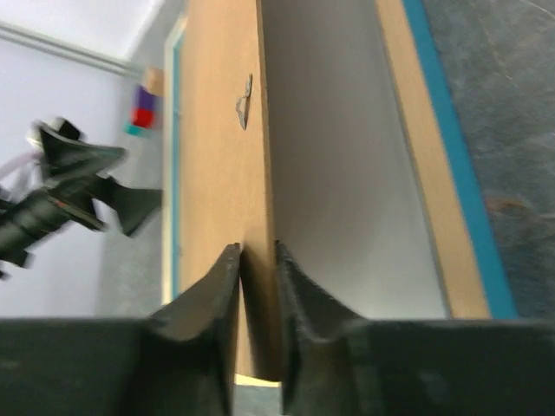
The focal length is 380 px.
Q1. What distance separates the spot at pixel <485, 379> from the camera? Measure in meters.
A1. 0.031 m

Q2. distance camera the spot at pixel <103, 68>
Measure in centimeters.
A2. 93.1 cm

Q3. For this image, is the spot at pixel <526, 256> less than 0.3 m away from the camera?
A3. Yes

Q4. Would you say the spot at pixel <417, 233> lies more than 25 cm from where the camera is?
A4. No

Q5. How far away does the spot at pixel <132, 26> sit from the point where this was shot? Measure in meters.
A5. 0.795 m

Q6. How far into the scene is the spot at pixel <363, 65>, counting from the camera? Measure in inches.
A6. 8.4 in

